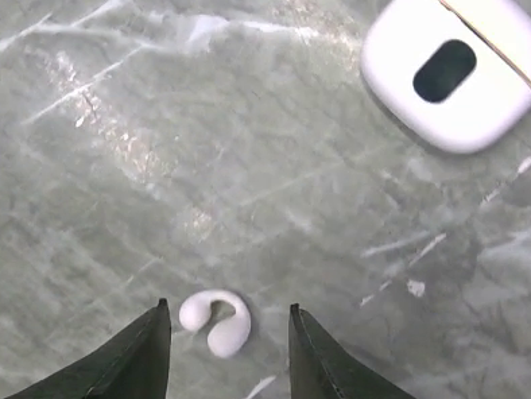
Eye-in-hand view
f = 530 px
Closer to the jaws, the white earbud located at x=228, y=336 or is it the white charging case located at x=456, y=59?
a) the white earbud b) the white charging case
a) the white earbud
